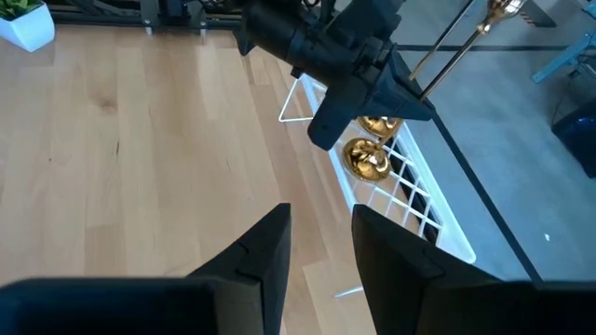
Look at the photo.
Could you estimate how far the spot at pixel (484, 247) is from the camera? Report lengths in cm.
161.2 centimeters
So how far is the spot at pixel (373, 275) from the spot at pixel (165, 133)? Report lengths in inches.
19.6 inches
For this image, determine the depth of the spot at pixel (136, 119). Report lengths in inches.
20.0 inches
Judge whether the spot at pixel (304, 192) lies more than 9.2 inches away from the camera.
yes
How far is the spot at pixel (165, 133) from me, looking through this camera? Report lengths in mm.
510 millimeters
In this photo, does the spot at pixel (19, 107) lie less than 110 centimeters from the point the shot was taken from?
yes
